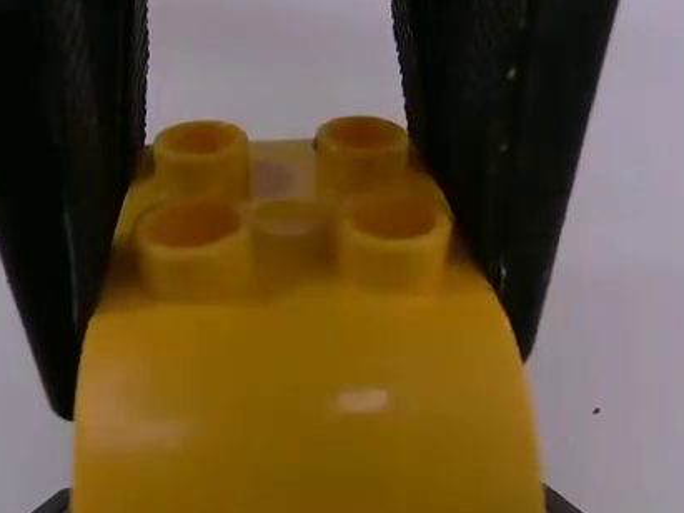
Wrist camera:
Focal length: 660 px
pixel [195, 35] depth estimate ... 24.7 centimeters
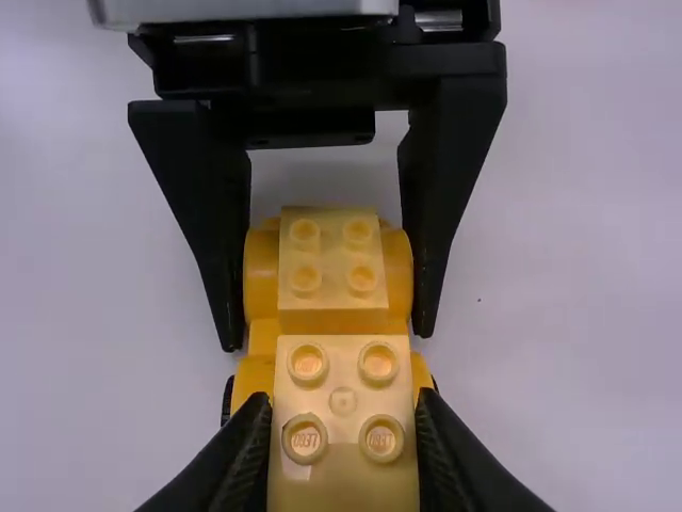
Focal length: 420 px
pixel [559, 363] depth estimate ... 15.8 centimeters
